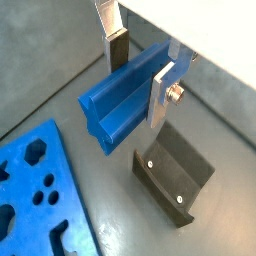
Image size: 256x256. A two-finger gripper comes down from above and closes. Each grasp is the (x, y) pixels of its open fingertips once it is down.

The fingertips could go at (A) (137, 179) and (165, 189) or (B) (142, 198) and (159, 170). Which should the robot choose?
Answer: B

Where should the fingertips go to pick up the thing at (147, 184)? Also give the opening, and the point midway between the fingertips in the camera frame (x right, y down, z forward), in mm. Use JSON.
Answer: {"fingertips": [[148, 196], [160, 182]], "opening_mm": 31, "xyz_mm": [54, 83, 288]}

